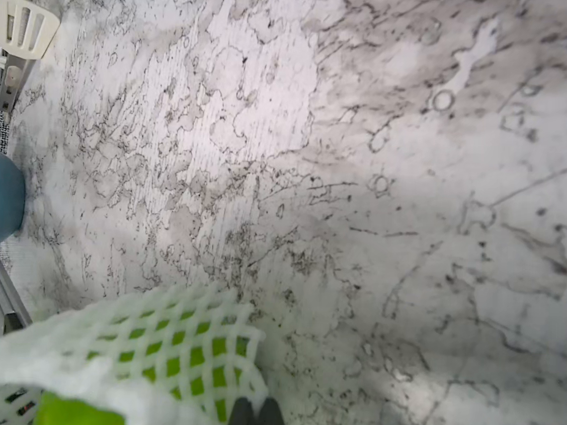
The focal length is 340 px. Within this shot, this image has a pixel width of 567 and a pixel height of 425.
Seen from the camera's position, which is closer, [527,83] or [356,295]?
[527,83]

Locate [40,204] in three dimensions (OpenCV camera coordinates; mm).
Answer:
(-272, -8, 360)

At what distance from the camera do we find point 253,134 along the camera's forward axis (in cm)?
14.9

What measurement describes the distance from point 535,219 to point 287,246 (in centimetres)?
7.6

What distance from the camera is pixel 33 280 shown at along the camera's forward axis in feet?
1.180

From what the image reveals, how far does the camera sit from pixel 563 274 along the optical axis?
0.080 meters

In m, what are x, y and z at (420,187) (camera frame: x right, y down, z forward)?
(0.040, -0.007, 0.102)

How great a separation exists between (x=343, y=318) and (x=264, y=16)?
0.122 meters

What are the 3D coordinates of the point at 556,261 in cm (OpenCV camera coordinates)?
(6.2, 1.1, 8.1)

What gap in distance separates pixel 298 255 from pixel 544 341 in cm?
7.4

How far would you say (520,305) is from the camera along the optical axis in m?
0.085

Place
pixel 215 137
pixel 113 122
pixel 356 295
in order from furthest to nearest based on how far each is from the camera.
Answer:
pixel 113 122 → pixel 215 137 → pixel 356 295

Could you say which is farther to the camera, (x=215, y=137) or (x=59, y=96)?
(x=59, y=96)

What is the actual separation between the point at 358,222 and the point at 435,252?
2.5 centimetres

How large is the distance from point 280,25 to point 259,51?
0.044 feet

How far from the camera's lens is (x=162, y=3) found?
209mm

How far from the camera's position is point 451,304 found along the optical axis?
9.4cm

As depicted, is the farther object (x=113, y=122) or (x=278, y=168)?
(x=113, y=122)

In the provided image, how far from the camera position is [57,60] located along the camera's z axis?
0.347m

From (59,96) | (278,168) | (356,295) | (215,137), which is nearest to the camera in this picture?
(356,295)

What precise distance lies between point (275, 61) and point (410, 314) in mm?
105

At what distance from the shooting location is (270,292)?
0.135 meters

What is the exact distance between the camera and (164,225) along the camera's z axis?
0.190 meters
